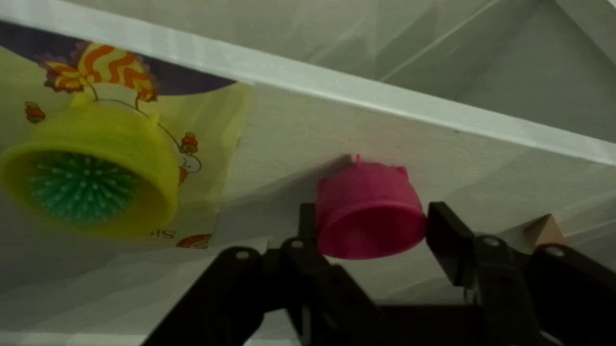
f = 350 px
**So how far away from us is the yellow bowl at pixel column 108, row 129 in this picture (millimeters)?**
Around 122 mm

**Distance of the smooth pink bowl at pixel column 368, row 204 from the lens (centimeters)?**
Around 15.4 cm

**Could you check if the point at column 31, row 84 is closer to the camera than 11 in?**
Yes

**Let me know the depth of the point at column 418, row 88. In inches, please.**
Around 19.6 in

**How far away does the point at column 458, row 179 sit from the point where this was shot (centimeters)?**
Around 19.6 cm

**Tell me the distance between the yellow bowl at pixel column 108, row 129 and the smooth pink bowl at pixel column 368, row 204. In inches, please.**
Around 4.1 in

